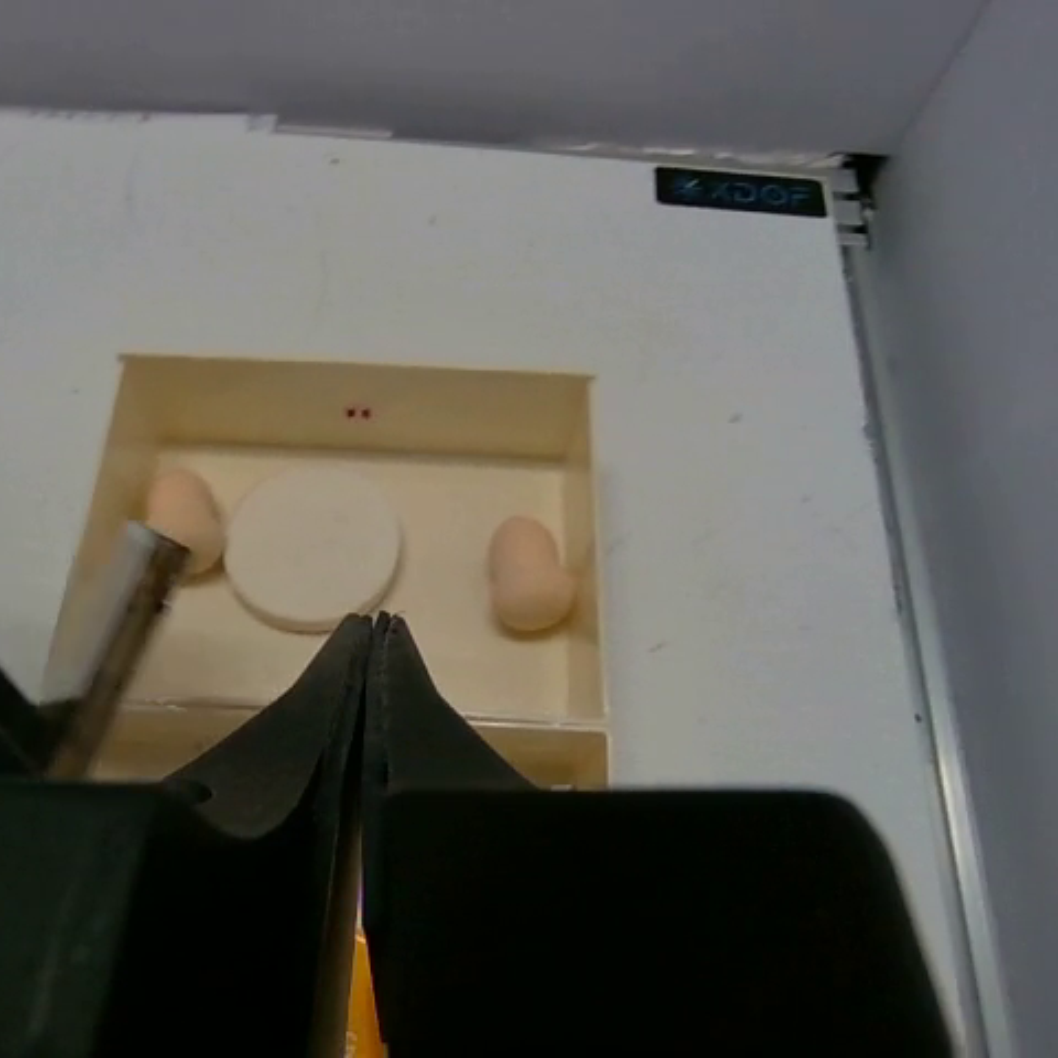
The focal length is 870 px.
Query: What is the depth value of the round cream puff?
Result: 42.8 centimetres
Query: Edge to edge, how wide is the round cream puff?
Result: 8.7 centimetres
